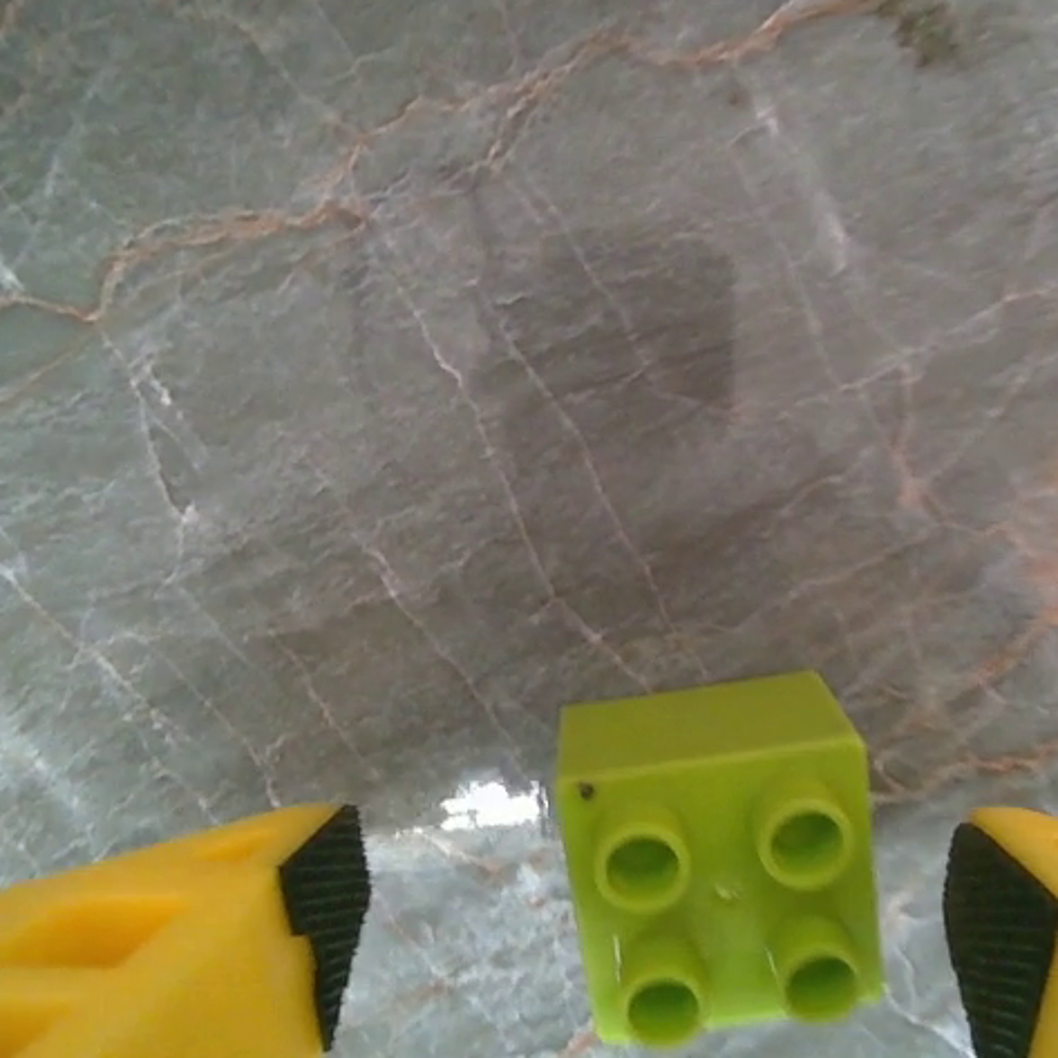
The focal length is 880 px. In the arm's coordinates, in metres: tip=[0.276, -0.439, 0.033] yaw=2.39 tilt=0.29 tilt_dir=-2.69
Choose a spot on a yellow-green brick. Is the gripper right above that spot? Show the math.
Yellow-green brick: at (712, 868)
Going straight down, the gripper lands at: (655, 848)
Offset right in the picture ≈ 0.005 m
Offset up in the picture ≈ 0.001 m
Picture right, in the arm's axes = (cos(yaw), sin(yaw)) = (cos(2.39), sin(2.39)) = (-0.731, 0.683)
Picture up, in the arm's axes = (-sin(yaw), cos(yaw)) = (-0.683, -0.731)
Move = offset right × picture right + offset up × picture up = 0.005 × (-0.731, 0.683) + 0.001 × (-0.683, -0.731) = (-0.004, 0.003) m
New position = tip + move = (0.276, -0.439) + (-0.004, 0.003) = (0.272, -0.436) m
Distance to move = √((-0.004)² + 0.003²) = 0.005 m
Lined up (within 0.02 m)? 0.005 < 0.02, so yes
